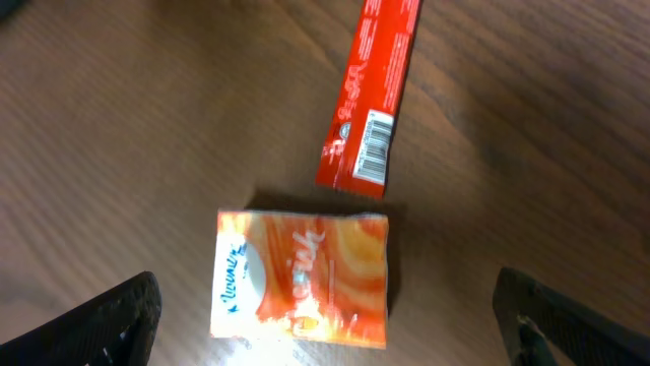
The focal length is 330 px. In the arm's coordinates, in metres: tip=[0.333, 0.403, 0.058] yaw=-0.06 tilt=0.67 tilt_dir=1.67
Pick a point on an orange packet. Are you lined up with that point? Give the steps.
Orange packet: pixel (301, 272)
Going straight down, the gripper lands at: (332, 291)
Offset right in the picture ≈ -0.012 m
Offset up in the picture ≈ 0.007 m
Picture right, in the arm's axes = (cos(yaw), sin(yaw)) = (cos(-0.06), sin(-0.06)) = (0.998, -0.060)
Picture up, in the arm's axes = (-sin(yaw), cos(yaw)) = (0.060, 0.998)
Move = offset right · picture right + offset up · picture up = -0.012 · (0.998, -0.060) + 0.007 · (0.060, 0.998) = (-0.012, 0.008) m
New position = tip + move = (0.333, 0.403) + (-0.012, 0.008) = (0.321, 0.411) m
Distance to move = √((-0.012)² + 0.008²) = 0.014 m
Lined up (within 0.02 m)? 0.014 < 0.02, so yes
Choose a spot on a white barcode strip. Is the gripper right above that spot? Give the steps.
White barcode strip: pixel (376, 142)
Going straight down, the gripper lands at: (332, 291)
Offset right in the picture ≈ 0.019 m
Offset up in the picture ≈ 0.066 m
Picture right, in the arm's axes = (cos(yaw), sin(yaw)) = (cos(-0.06), sin(-0.06)) = (0.998, -0.060)
Picture up, in the arm's axes = (-sin(yaw), cos(yaw)) = (0.060, 0.998)
Move = offset right · picture right + offset up · picture up = 0.019 · (0.998, -0.060) + 0.066 · (0.060, 0.998) = (0.023, 0.065) m
New position = tip + move = (0.333, 0.403) + (0.023, 0.065) = (0.356, 0.468) m
Distance to move = √(0.023² + 0.065²) = 0.069 m
Lined up (within 0.02 m)? 0.069 ≥ 0.02, so no
